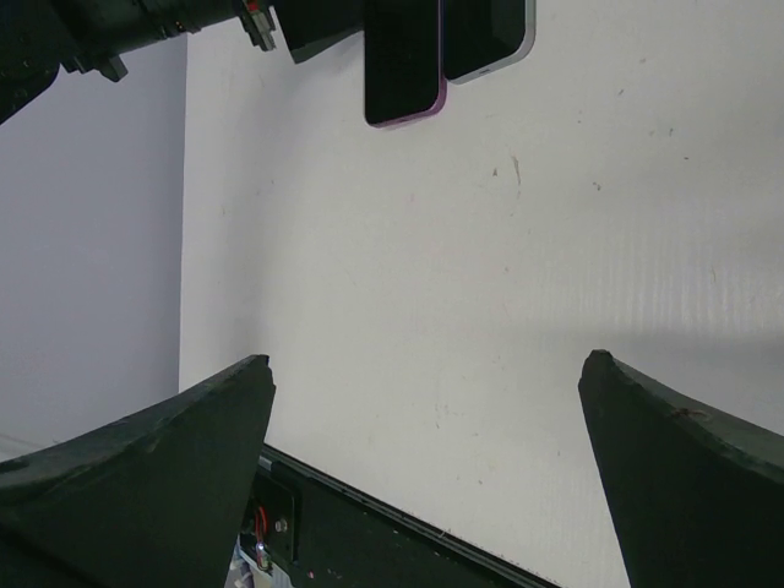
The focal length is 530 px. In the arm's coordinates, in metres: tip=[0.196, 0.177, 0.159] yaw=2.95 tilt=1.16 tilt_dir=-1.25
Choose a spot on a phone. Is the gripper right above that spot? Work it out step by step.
Phone: at (486, 25)
Where the gripper would land: (664, 345)
Error right in the image ~ -0.100 m
Error up in the image ~ 0.191 m
Image right, in the arm's axes = (cos(yaw), sin(yaw)) = (cos(2.95), sin(2.95)) = (-0.982, 0.190)
Image up, in the arm's axes = (-sin(yaw), cos(yaw)) = (-0.190, -0.982)
Move = error right * image right + error up * image up = -0.100 * (-0.982, 0.190) + 0.191 * (-0.190, -0.982) = (0.062, -0.207) m
New position = tip + move = (0.196, 0.177) + (0.062, -0.207) = (0.258, -0.030) m
Length of the move = sqrt(0.062**2 + (-0.207)**2) = 0.216 m
Lined up (within 0.02 m)? 0.216 >= 0.02, so no
